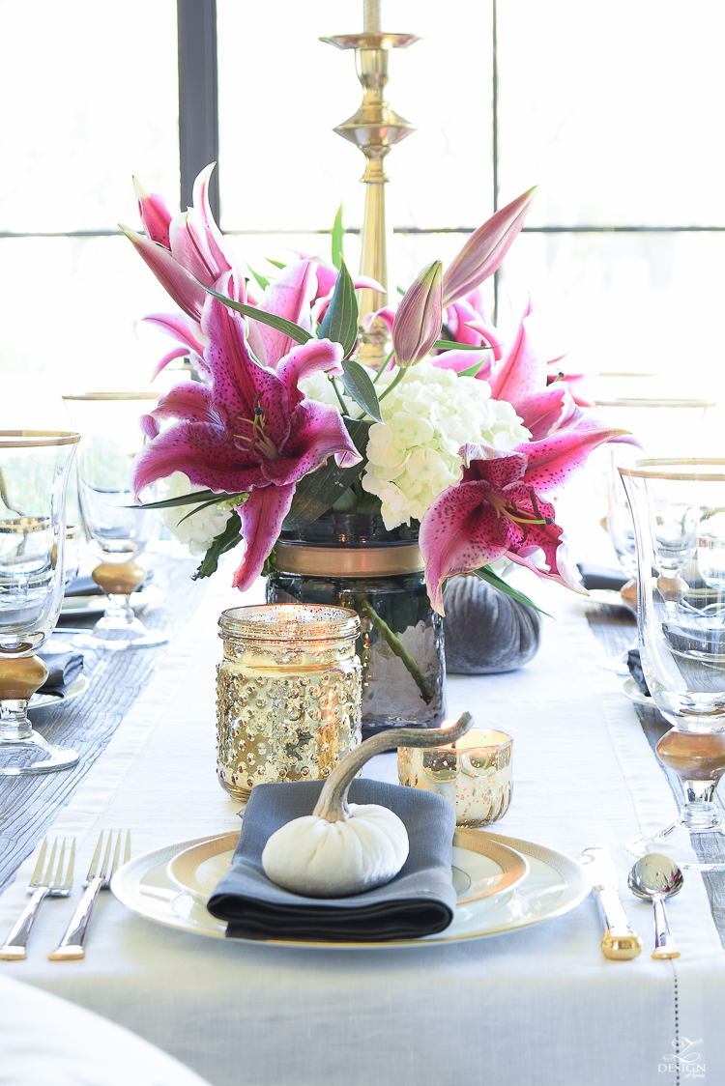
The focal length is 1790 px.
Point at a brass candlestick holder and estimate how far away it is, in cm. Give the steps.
Position in the image: (375, 149)
Edge pixels: (372, 32), (375, 367)
Size in the image = sqrt((375 - 372)**2 + (367 - 32)**2) = 335 px
True size ~ 29.1 cm
Distance = focal length * true size / size in the image = 1790 * 29.1 / 335 = 155.5 cm
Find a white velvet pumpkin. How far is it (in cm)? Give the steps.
Position in the image: (349, 828)
Edge pixels: (293, 891), (464, 712)
Size in the image = sqrt((464 - 293)**2 + (891 - 712)**2) = 248 px
True size ~ 13.8 cm
Distance = focal length * true size / size in the image = 1790 * 13.8 / 248 = 99.6 cm
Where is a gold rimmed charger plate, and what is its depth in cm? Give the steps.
Position in the image: (466, 925)
Edge pixels: (118, 895), (587, 895)
Size in the image = 587 - 118 = 469 px
True size ~ 26.8 cm
Distance = focal length * true size / size in the image = 1790 * 26.8 / 469 = 102.3 cm
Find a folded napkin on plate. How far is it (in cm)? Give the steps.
Position in the image: (340, 914)
Edge pixels: (217, 884), (449, 863)
Size in the image = sqrt((449 - 217)**2 + (884 - 863)**2) = 233 px
True size ~ 12.9 cm
Distance = focal length * true size / size in the image = 1790 * 12.9 / 233 = 99.1 cm
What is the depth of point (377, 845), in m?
1.003
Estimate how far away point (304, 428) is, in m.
1.227
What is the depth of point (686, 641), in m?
1.153
